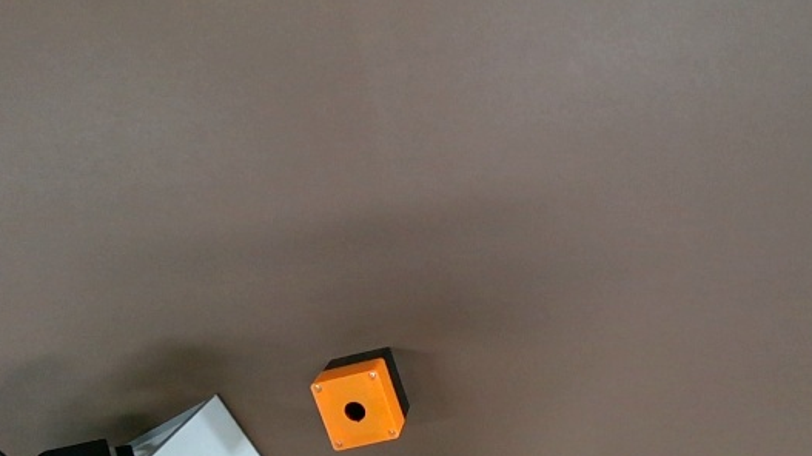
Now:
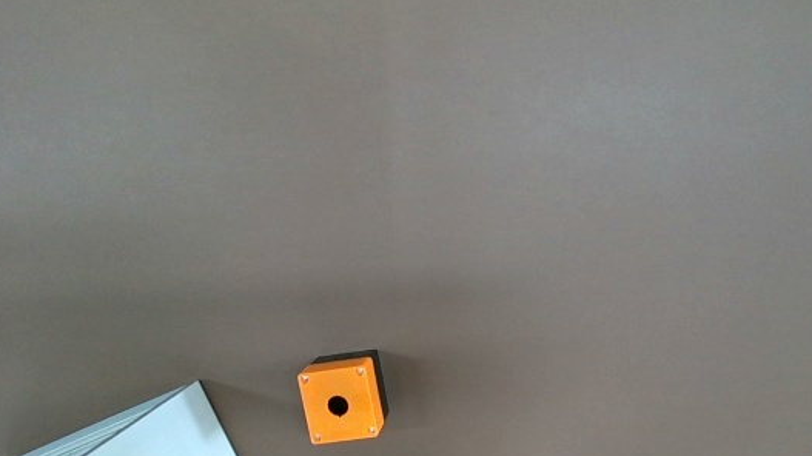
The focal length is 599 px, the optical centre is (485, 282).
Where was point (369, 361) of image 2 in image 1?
[381, 363]
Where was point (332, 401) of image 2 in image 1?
[348, 407]
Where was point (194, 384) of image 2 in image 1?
[213, 399]
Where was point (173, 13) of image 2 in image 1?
[126, 17]
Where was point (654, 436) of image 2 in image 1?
[685, 407]
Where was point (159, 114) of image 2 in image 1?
[132, 129]
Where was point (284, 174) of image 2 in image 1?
[269, 177]
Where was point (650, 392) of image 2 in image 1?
[679, 363]
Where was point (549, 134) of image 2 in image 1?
[544, 102]
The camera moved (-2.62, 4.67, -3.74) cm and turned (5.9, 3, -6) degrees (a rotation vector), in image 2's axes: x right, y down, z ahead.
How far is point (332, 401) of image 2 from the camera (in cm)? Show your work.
Same point in image 1: (348, 407)
Lens distortion: small
Corrected for the turn = (348, 407) rotated by (-5.9, -3, 6) degrees = (294, 458)
Shift in y = 458 - 401 = 57 px
Pixels from centre = 458 - 282 = 176 px
Depth = (focal length * move down - pixels from centre * move ahead) / shift = (599 * 4.67 - 176 * (-3.74)) / 57 = (2797.33 - (-658.24)) / 57 = 3455.57 / 57 = 60.6 cm
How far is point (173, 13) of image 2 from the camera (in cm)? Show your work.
Same point in image 1: (126, 17)
Lens distortion: small
Corrected for the turn = (126, 17) rotated by (-5.9, -3, 6) degrees = (125, 44)
Shift in x = 125 - 173 = -48 px
Pixels from centre = 125 - 485 = -360 px
Depth = (focal length * move right - pixels from centre * move ahead) / shift = (599 * (-2.62) - (-360) * (-3.74)) / (-48) = (-1569.38 - 1346.4) / (-48) = -2915.78 / (-48) = 60.7 cm
